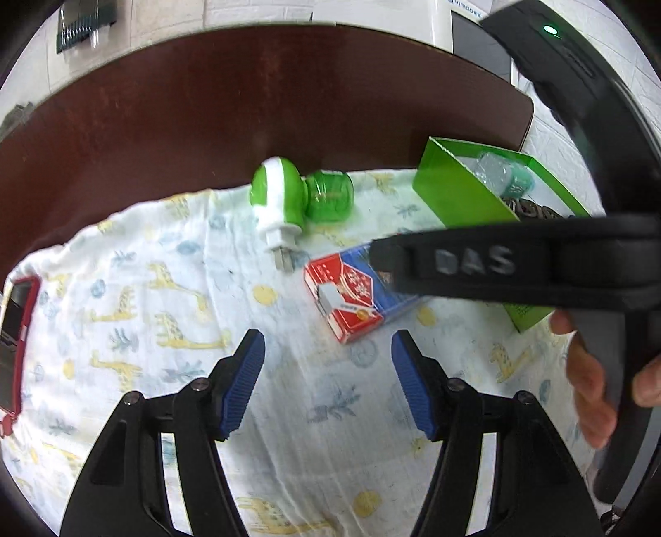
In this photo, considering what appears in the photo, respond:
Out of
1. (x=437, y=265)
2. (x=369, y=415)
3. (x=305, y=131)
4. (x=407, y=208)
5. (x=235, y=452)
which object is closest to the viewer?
(x=437, y=265)

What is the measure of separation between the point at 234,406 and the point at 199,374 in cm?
7.7

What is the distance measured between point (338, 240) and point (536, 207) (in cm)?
25.0

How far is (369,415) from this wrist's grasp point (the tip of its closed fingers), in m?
0.06

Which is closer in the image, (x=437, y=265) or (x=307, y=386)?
(x=437, y=265)

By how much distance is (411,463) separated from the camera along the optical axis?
0.370 ft

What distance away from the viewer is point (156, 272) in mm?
171

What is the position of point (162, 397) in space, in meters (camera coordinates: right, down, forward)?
(-0.062, 0.047, 0.069)

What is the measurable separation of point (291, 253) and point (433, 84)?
8.75 inches

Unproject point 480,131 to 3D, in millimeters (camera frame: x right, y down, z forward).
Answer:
(201, -188, 258)

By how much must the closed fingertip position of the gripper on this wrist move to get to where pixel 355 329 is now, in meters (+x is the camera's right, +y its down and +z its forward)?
(0.015, 0.000, 0.018)

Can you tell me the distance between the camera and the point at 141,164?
15.0 cm

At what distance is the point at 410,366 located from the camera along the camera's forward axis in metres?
0.09

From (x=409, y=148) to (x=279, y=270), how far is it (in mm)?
196

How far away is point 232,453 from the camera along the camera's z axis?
0.11 metres

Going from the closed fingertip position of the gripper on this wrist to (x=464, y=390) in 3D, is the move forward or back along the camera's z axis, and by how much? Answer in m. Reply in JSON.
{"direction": "back", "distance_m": 0.060}

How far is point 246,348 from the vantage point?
101mm

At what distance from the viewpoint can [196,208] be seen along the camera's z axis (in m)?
0.20

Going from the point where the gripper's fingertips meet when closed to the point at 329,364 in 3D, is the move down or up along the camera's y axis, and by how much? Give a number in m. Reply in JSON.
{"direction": "down", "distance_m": 0.023}

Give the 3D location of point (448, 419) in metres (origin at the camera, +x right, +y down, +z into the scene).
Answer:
(0.037, 0.047, 0.064)

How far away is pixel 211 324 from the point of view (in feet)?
0.51

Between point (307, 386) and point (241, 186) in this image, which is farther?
point (241, 186)

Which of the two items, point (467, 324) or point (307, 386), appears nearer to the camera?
point (307, 386)

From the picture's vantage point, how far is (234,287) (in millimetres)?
174

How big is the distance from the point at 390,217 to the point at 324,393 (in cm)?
17.6

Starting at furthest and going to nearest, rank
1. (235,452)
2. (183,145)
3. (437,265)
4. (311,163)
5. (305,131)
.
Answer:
(311,163) → (305,131) → (183,145) → (235,452) → (437,265)

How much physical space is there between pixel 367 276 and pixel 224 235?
12.4cm
